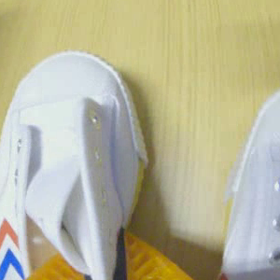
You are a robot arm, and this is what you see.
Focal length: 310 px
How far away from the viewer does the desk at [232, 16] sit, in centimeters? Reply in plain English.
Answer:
The depth of the desk at [232, 16] is 19.7 centimeters.
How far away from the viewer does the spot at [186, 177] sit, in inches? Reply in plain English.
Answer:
From the lens, the spot at [186, 177] is about 7.3 inches away.
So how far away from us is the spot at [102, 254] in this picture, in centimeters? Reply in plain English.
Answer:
The camera is separated from the spot at [102, 254] by 10.8 centimeters.
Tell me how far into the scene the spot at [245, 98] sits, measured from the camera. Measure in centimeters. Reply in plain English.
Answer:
The spot at [245, 98] has a depth from the camera of 18.4 centimeters.
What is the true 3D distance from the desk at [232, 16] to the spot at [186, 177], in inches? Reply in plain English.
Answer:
The real-world distance between the desk at [232, 16] and the spot at [186, 177] is approximately 5.3 inches.
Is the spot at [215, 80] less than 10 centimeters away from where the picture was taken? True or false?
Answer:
False.
